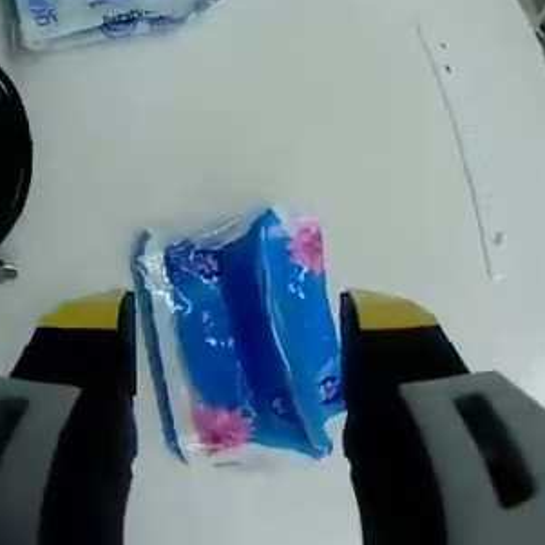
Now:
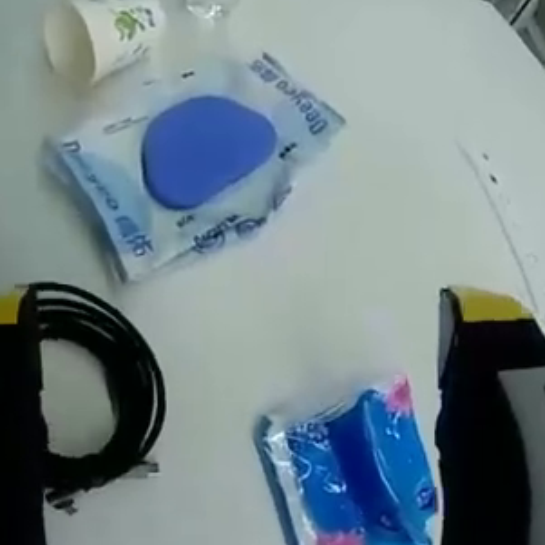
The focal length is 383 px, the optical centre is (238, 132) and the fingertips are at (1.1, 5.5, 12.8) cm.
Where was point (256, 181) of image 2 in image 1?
out of view
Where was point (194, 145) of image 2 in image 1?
out of view
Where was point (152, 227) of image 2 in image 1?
[62, 4]
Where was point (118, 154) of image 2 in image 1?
out of view
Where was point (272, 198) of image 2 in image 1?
[196, 3]
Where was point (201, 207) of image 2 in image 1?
out of view
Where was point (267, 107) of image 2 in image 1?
out of view
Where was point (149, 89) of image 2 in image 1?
out of view
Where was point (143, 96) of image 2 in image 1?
out of view
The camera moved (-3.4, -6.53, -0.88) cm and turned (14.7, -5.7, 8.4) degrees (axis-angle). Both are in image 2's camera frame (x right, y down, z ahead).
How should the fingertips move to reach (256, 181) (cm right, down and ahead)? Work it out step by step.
Match in image 1: out of view, so can't triangulate
Estimated depth ≈ 27.2 cm
Right of the camera = (x − centre x) × depth ÷ focal length = (256 − 238) × 27.2 ÷ 383 = 1.3 cm
Down from the camera = (y − centre y) × depth ÷ focal length = (181 − 132) × 27.2 ÷ 383 = 3.5 cm
From the fingertips = (right, down, depth) − fingertips = (1.3, 3.5, 27.2) − (1.1, 5.5, 12.8) = (0.2, -2.0, 14.4) cm
Between the fingers? no
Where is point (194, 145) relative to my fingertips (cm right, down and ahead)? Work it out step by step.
Match in image 1: out of view, so can't triangulate
Estimated depth ≈ 27.1 cm
Right of the camera = (x − centre x) × depth ÷ focal length = (194 − 238) × 27.1 ÷ 383 = -3.1 cm
Down from the camera = (y − centre y) × depth ÷ focal length = (145 − 132) × 27.1 ÷ 383 = 0.9 cm
From the fingertips = (right, down, depth) − fingertips = (-3.1, 0.9, 27.1) − (1.1, 5.5, 12.8) = (-4.2, -4.6, 14.3) cm
Between the fingers? no
